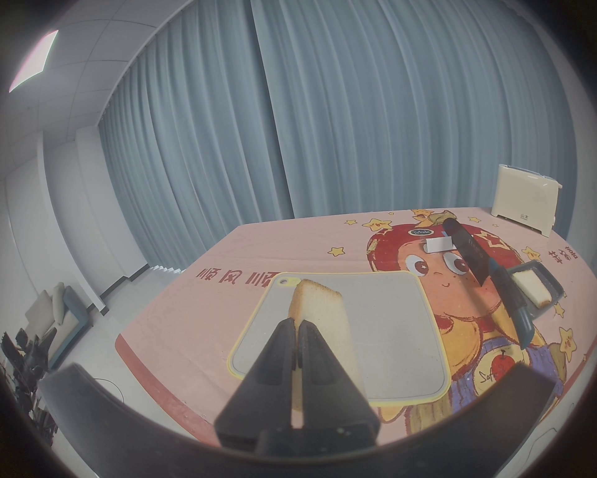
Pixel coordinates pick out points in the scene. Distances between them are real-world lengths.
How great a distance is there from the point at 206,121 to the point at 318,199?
1018 millimetres

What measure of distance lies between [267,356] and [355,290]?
0.676 ft

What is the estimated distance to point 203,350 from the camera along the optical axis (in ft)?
0.60

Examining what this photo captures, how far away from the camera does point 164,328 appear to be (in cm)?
22.2

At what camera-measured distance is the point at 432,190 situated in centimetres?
80.0

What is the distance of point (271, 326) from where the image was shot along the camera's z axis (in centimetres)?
20.9

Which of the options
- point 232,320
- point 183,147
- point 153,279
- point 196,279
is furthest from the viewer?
point 153,279

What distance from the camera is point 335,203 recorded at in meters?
1.02

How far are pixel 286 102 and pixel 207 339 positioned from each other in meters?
1.11

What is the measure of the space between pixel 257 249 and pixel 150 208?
206.1cm

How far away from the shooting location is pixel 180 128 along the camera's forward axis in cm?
99.2

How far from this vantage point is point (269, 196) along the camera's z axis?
1.10 m

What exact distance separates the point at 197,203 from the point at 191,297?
1334 mm

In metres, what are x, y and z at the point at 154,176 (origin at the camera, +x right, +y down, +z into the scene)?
(-1.526, -0.670, 1.292)

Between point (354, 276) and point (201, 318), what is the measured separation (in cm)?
27.8

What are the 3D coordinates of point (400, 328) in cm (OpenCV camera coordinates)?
(12.4, 10.9, 16.2)

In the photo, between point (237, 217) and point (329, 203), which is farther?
point (237, 217)

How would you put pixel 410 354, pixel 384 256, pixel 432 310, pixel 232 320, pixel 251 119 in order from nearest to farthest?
pixel 410 354, pixel 432 310, pixel 232 320, pixel 384 256, pixel 251 119

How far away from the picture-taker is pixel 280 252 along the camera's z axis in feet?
1.29

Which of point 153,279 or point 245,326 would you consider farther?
point 153,279

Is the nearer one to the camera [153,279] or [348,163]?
[348,163]

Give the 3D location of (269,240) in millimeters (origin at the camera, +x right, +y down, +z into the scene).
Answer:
(-86, 3, 472)

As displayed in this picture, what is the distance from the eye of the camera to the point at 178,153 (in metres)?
1.12
